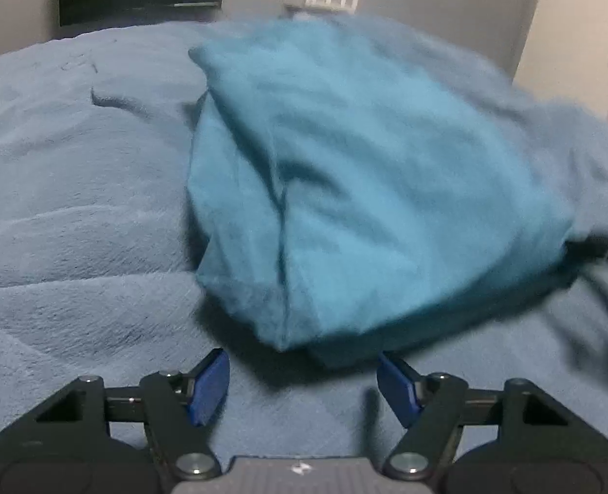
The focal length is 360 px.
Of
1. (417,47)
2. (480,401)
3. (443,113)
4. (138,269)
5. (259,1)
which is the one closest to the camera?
(480,401)

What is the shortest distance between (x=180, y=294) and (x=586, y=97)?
8.027 ft

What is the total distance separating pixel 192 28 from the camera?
2.429 feet

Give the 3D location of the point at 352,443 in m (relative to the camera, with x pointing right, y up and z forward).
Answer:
(0.024, -0.096, 0.158)

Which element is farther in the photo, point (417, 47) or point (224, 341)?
point (417, 47)

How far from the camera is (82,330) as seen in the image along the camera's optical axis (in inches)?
6.52

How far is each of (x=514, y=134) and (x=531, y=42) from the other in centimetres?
230.3

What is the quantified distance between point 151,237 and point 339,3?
202.1 centimetres

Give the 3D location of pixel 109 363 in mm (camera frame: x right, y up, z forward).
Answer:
(-101, -59, 161)

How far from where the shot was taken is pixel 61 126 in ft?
1.161

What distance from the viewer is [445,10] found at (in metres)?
1.795

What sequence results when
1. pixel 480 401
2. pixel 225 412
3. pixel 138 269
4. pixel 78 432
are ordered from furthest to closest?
pixel 138 269 → pixel 225 412 → pixel 480 401 → pixel 78 432

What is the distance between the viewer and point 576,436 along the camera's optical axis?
53 mm

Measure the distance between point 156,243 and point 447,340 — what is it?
0.649 ft

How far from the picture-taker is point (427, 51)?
2.521 feet

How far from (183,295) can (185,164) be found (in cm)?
15.5

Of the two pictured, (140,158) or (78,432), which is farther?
(140,158)

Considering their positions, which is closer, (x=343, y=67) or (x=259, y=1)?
(x=343, y=67)

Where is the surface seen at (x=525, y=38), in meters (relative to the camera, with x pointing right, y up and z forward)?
(1.638, 1.572, 1.980)

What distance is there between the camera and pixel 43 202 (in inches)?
9.55

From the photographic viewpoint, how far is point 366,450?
0.155 meters

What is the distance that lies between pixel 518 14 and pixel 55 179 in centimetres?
286.2

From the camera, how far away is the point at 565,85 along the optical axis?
1.706m
